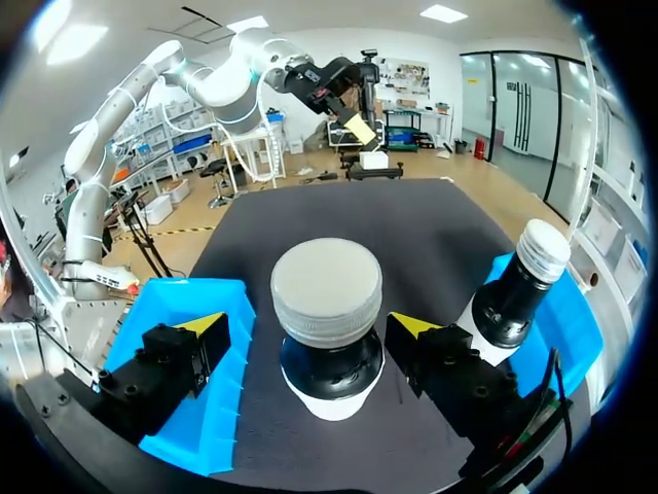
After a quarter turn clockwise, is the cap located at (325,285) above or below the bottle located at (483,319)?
above
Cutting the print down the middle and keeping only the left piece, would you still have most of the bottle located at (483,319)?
no
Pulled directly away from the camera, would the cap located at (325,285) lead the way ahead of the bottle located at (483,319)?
no
